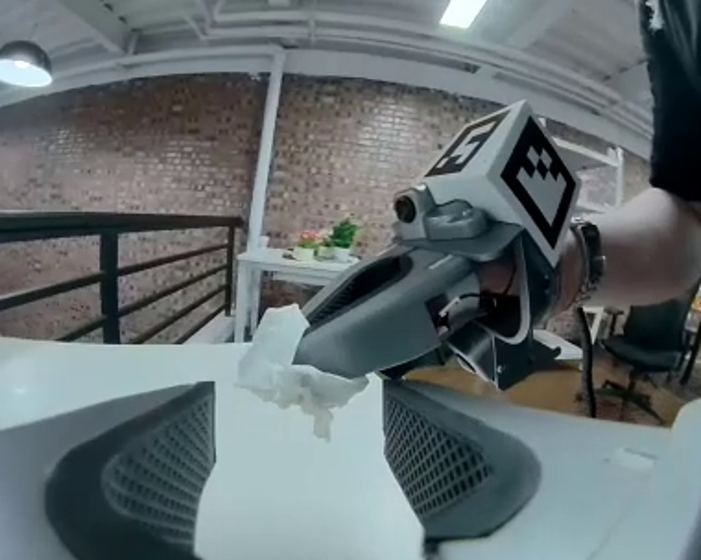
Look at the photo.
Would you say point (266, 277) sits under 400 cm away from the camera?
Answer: yes
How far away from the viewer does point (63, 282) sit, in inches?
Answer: 23.9
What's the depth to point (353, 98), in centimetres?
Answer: 224.1
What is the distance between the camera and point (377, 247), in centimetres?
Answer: 253.9
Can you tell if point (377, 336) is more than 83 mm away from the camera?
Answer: yes
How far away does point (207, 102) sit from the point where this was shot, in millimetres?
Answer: 2110
